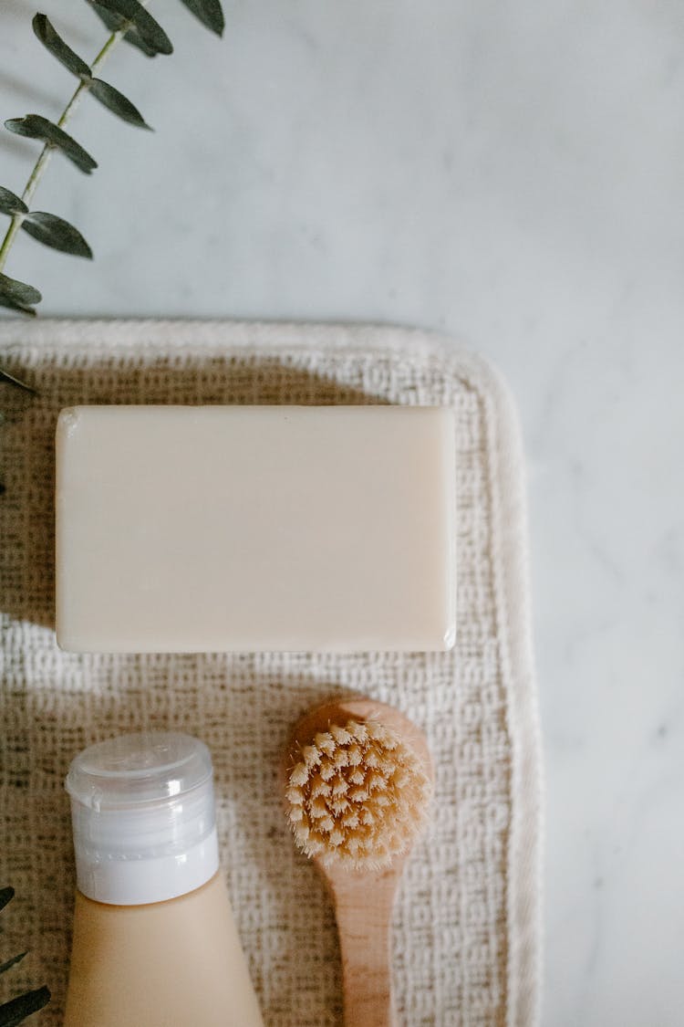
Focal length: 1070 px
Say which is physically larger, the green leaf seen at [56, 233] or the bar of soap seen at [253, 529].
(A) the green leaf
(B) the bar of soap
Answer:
(B)
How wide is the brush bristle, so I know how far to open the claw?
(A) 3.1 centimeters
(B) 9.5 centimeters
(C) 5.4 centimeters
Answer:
(A)
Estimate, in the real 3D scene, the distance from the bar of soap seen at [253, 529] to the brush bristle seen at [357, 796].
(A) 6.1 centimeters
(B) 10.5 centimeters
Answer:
(A)
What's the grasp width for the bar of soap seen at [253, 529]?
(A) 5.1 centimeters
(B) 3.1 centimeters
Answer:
(A)
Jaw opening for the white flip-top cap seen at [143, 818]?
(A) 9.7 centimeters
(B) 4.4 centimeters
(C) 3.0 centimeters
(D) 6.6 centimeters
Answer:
(C)
